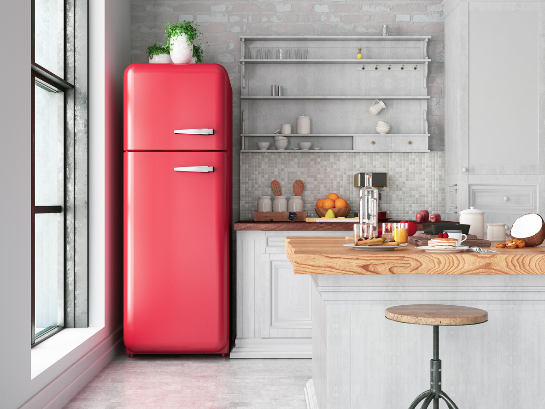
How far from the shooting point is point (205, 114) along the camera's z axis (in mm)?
3086

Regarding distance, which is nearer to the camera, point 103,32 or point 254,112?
point 103,32

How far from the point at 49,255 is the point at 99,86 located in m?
1.23

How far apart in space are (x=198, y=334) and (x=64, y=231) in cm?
118

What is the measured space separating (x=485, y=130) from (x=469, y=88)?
360 millimetres

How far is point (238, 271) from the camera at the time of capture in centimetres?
327

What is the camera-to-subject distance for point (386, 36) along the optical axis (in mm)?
3766

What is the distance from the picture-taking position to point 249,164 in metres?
3.82

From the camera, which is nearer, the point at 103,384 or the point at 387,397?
the point at 387,397

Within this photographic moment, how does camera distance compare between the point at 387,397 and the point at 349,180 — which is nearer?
the point at 387,397

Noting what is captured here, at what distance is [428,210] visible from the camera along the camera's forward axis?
3.86m

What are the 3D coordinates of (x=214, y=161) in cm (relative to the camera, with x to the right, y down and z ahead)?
(-42, -31, 310)

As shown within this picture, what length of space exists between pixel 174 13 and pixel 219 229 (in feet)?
6.84

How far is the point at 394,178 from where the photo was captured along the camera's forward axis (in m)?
3.86

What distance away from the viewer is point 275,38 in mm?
3742

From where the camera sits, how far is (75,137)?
3.04 m

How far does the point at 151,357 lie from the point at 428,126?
302 cm

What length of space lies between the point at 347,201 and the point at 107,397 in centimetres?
240

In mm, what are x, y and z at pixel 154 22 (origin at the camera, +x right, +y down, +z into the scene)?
(-1052, -1620, 3848)

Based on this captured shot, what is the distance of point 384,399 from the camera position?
5.65 ft

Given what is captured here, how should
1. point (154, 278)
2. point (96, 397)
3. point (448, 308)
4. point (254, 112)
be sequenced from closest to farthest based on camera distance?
point (448, 308) → point (96, 397) → point (154, 278) → point (254, 112)

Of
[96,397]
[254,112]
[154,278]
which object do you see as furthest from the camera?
[254,112]

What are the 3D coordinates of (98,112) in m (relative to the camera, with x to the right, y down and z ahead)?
(-1.25, -0.66, 3.09)
